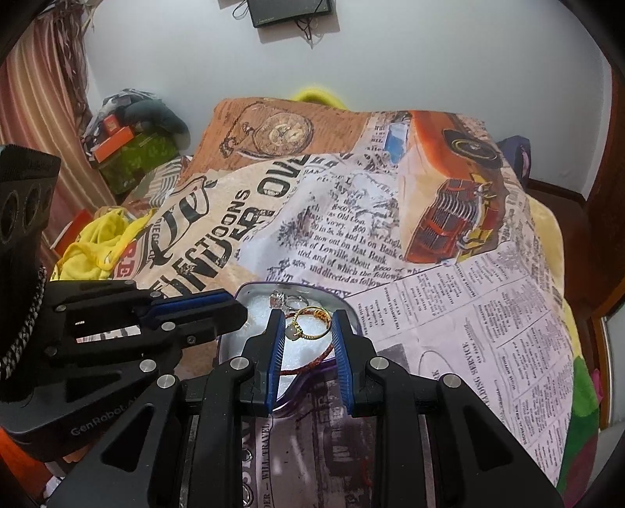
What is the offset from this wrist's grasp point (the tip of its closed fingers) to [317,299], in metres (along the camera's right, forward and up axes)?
(0.008, 0.047, 0.006)

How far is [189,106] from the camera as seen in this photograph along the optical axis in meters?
1.22

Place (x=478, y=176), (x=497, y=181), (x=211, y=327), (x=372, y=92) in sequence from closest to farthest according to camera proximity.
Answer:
(x=211, y=327) < (x=497, y=181) < (x=478, y=176) < (x=372, y=92)

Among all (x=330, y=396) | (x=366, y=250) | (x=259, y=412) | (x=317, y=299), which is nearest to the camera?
(x=259, y=412)

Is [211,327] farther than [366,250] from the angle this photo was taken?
No

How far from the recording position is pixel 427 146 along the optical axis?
0.42m

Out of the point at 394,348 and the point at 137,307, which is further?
the point at 394,348

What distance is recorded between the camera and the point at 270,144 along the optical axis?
46.4 centimetres

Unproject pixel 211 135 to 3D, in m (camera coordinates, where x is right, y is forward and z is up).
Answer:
(-0.243, 0.535, 0.320)

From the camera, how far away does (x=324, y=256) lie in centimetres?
22.7

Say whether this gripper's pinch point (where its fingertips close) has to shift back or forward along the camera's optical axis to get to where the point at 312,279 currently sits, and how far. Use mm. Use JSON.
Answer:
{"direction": "forward", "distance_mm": 92}

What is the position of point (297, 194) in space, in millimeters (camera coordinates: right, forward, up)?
(-9, 259, 70)

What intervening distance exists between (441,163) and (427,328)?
14.46 inches

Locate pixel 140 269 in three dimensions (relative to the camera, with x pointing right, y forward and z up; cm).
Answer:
(-22.3, 27.4, -1.5)

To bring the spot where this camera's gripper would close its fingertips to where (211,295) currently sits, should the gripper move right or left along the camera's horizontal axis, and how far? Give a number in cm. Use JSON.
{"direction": "left", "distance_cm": 5.6}

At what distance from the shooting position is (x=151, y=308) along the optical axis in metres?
0.11

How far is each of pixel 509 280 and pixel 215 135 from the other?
2.133ft

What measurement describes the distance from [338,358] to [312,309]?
8.2 cm

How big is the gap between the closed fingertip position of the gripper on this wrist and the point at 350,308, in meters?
0.04

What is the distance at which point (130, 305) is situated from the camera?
0.11 meters

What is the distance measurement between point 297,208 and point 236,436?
0.22 meters

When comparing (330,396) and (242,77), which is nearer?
(330,396)

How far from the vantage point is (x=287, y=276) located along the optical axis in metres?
0.23

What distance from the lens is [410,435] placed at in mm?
46

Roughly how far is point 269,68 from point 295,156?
3.298 feet

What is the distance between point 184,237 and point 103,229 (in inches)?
17.04

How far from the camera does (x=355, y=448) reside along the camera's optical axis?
11.2cm
